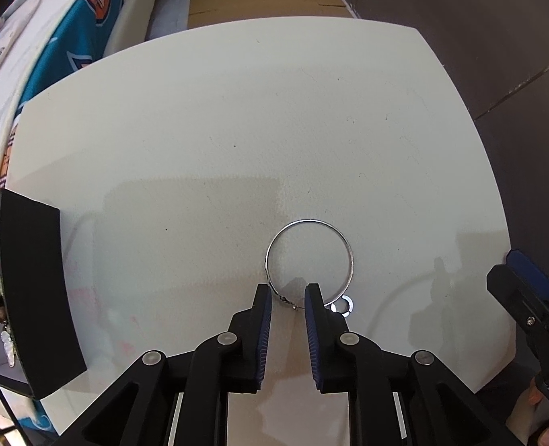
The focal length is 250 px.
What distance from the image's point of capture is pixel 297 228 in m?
0.138

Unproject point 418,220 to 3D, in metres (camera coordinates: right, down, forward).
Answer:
(0.095, -0.002, 0.143)

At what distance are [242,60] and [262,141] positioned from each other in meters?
0.073

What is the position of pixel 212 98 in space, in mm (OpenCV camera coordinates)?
(-42, -83, 147)

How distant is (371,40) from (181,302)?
25.4 centimetres

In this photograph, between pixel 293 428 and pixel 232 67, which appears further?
pixel 232 67

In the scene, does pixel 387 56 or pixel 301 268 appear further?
pixel 387 56

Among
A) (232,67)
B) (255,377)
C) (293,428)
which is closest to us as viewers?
(255,377)

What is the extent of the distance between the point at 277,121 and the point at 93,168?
0.130 m

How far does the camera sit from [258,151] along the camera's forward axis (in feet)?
0.470

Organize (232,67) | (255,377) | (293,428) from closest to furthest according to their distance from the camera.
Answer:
(255,377)
(293,428)
(232,67)

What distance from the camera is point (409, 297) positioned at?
0.135m

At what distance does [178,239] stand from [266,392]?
0.102 m

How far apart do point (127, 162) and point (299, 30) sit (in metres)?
0.171

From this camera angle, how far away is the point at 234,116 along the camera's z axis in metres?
0.146

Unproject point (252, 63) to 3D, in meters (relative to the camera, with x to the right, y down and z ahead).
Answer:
(-0.017, -0.116, 0.154)

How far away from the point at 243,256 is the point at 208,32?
0.603ft

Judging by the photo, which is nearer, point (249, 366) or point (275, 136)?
point (249, 366)

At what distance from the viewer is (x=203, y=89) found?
0.485 ft

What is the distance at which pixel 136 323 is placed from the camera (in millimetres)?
122

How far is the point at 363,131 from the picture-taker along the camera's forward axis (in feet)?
0.493

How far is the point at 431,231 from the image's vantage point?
0.467ft

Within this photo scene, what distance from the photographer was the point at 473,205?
14.7 centimetres
